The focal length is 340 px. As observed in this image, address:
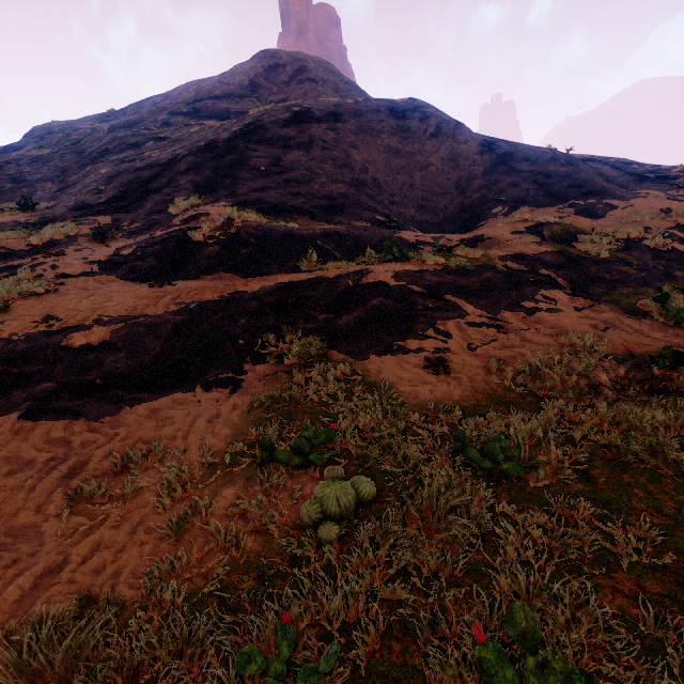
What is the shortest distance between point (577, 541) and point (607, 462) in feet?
4.38

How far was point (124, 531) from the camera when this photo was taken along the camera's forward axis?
2.76 meters

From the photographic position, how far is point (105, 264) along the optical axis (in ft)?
26.7

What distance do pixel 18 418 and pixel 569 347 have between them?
25.5 ft

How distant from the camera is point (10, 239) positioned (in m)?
9.50

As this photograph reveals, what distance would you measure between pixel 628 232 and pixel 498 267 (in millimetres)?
5545

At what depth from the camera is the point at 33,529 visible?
114 inches

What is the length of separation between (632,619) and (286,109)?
1890 centimetres

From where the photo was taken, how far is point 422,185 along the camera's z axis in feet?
51.5

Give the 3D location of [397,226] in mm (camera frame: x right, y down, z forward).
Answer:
(1907, -4018, 11852)

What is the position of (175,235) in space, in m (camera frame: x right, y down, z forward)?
(-4.09, -2.62, 8.42)

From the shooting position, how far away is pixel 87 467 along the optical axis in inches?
142

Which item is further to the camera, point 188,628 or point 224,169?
point 224,169

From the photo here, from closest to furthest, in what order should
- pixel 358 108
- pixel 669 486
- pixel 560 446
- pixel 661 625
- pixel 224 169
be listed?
1. pixel 661 625
2. pixel 669 486
3. pixel 560 446
4. pixel 224 169
5. pixel 358 108

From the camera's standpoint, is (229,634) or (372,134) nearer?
(229,634)

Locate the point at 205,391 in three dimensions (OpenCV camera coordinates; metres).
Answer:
(-1.90, 0.69, 4.76)

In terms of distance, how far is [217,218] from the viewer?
29.4ft

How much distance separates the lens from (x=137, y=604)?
6.97 ft

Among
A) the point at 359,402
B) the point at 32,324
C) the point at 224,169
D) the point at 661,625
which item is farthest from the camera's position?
the point at 224,169

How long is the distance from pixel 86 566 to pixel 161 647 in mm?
1011

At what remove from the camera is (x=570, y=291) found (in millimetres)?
7508

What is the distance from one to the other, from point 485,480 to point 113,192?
15.1 metres

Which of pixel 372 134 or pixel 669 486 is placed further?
pixel 372 134
